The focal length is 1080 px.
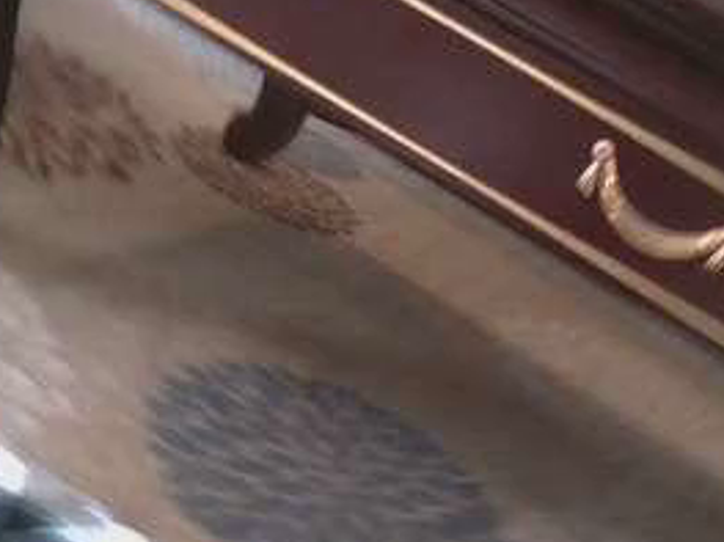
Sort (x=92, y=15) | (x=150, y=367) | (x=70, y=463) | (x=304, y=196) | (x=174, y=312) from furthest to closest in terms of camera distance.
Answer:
1. (x=92, y=15)
2. (x=304, y=196)
3. (x=174, y=312)
4. (x=150, y=367)
5. (x=70, y=463)

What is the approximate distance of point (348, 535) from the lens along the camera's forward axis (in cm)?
90.2

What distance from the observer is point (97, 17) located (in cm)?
196.1

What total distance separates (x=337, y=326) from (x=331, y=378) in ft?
0.448

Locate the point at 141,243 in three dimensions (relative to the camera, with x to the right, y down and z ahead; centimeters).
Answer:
(-24.6, -2.8, 122.8)

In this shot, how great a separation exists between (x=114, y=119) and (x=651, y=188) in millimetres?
957

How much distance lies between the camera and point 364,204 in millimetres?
1734

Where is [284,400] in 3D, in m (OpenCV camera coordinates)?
(-0.076, 0.129, 1.061)

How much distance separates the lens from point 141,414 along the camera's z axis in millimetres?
922

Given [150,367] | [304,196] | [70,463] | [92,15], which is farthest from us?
[92,15]

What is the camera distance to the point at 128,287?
112.3 centimetres

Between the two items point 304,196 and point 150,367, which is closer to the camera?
point 150,367

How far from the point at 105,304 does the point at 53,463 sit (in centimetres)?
28.4

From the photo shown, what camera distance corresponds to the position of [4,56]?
99.8cm

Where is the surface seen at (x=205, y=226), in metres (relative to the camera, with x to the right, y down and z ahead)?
(-0.195, -0.051, 1.363)

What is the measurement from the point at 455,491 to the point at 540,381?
0.406 metres

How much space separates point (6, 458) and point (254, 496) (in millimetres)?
205

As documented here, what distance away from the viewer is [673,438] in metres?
1.465

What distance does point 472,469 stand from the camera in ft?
3.637

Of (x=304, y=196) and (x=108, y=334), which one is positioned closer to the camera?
(x=108, y=334)

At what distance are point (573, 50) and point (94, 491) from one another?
0.474 meters

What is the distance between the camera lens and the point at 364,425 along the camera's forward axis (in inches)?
42.91
